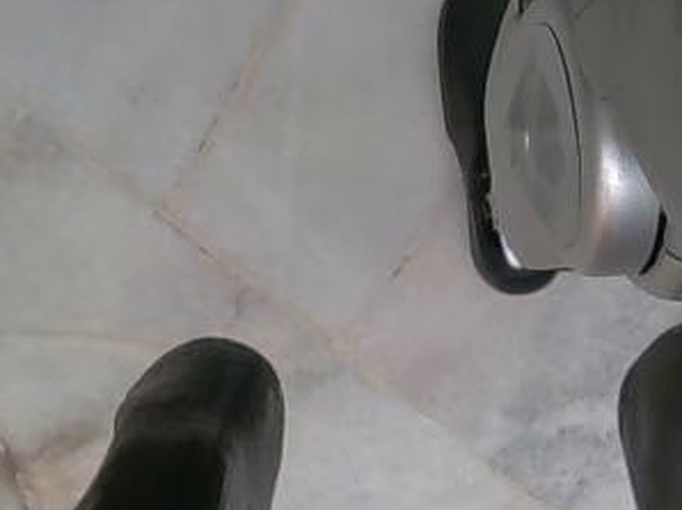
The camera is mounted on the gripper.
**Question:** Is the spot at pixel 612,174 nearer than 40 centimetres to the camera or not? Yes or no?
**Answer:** yes

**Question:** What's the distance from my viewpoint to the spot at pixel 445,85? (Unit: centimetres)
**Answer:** approximately 55.9 centimetres

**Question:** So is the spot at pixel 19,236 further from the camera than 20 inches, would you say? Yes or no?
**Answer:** yes

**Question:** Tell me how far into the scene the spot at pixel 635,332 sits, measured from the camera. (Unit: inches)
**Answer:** approximately 23.1 inches

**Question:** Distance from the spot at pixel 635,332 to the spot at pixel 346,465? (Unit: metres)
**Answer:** approximately 0.213 metres

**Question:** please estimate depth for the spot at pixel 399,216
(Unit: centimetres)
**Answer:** approximately 58.2 centimetres

